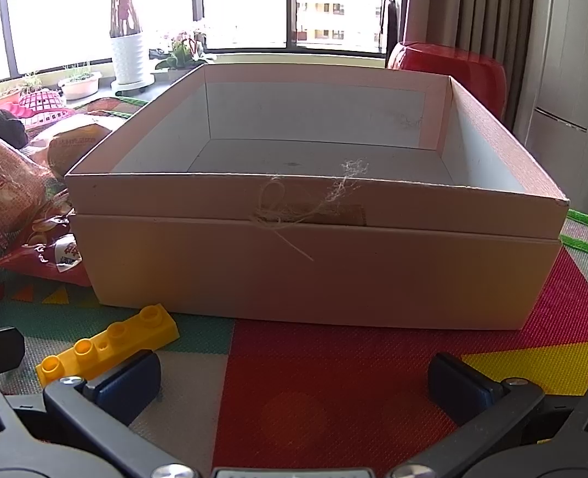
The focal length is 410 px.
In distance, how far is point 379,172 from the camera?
281 mm

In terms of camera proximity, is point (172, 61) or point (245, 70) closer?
point (245, 70)

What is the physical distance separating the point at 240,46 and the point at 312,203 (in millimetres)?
2951

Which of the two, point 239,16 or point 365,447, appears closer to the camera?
point 365,447

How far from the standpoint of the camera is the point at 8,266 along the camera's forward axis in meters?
0.18

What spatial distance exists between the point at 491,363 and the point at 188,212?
133 millimetres

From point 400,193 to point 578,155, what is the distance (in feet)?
2.89

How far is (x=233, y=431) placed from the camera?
0.419 feet

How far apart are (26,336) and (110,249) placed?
0.216ft

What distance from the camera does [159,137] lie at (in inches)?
8.16

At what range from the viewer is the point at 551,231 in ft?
0.39

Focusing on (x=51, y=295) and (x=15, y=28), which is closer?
(x=51, y=295)

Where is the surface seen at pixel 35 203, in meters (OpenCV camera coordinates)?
(-0.159, -0.024, 0.216)

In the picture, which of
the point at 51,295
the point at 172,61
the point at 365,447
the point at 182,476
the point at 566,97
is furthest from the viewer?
the point at 172,61

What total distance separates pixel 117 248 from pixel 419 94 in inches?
9.44

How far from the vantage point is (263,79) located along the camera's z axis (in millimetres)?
293

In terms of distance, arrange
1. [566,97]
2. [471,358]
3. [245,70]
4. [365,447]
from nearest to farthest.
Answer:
1. [365,447]
2. [471,358]
3. [245,70]
4. [566,97]

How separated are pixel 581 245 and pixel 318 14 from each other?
2.80 m

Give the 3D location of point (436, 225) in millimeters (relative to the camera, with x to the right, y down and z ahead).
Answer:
(49, -5, 136)

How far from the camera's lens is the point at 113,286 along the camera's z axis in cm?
16.5

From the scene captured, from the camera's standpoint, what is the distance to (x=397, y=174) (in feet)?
0.92

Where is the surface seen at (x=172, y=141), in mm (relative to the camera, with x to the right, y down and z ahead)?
(-70, -57, 226)

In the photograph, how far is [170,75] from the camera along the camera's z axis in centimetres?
247.1
